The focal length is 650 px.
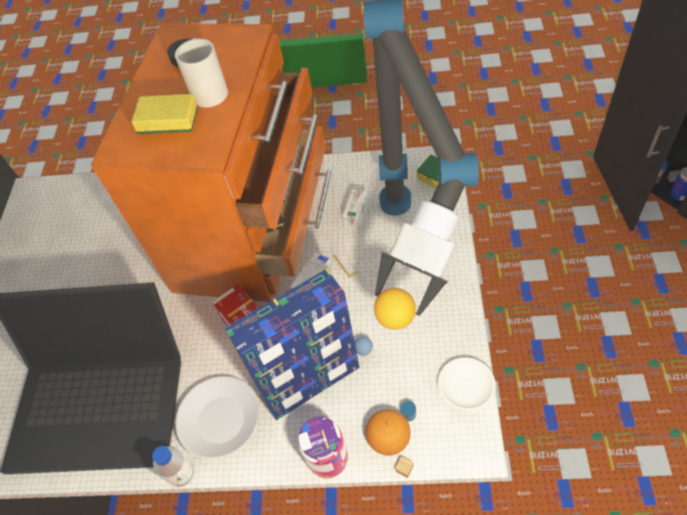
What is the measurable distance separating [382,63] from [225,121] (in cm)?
28.5

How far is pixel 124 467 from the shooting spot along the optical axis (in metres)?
1.20

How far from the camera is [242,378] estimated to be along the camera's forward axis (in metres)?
1.29

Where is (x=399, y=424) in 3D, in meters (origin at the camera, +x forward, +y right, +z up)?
(1.135, 0.099, -0.294)

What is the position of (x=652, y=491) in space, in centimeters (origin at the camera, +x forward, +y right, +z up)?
(193.3, 92.4, -70.1)

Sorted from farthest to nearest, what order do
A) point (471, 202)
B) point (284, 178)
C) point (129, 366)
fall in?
point (471, 202) → point (129, 366) → point (284, 178)

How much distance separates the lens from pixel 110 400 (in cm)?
128.2

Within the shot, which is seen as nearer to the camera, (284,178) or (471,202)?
(284,178)

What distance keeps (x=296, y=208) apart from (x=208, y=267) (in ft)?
0.71

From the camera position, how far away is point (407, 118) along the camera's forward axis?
2910mm

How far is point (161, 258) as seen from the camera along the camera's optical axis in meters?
1.30

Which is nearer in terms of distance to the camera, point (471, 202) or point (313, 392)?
point (313, 392)

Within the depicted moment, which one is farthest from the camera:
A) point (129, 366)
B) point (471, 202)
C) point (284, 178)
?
point (471, 202)

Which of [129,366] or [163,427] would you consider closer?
[163,427]

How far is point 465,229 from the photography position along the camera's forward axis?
1.44 meters

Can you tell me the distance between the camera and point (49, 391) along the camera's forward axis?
1306 millimetres

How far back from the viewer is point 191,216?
116.1 cm

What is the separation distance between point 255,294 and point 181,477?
39.5cm

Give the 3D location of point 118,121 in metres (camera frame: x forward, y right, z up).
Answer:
(1.140, -0.398, 0.240)

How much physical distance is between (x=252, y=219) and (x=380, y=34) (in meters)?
0.39

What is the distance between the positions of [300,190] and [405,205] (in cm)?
25.3

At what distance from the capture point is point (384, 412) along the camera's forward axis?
1.15 m

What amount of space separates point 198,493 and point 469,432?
1.21 metres
